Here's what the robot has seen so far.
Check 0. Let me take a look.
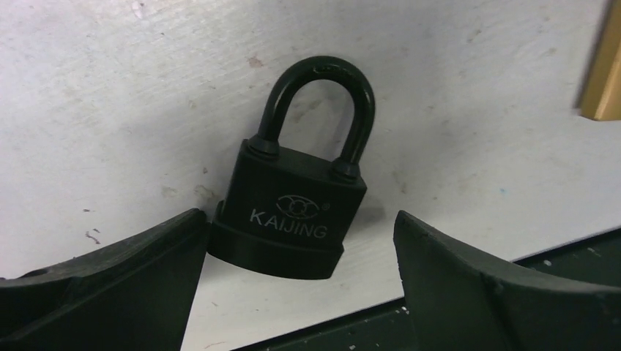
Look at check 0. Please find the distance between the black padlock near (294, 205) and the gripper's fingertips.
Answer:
2.8 centimetres.
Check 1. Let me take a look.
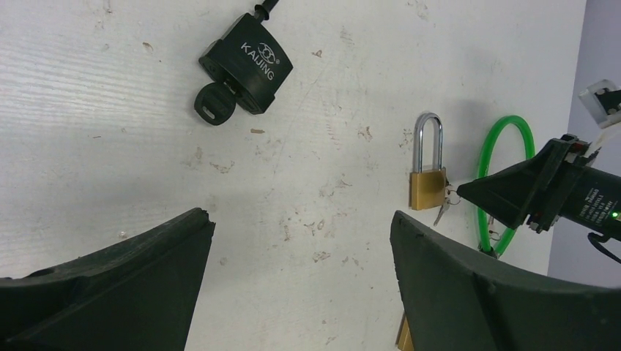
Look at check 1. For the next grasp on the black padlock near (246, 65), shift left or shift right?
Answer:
Left.
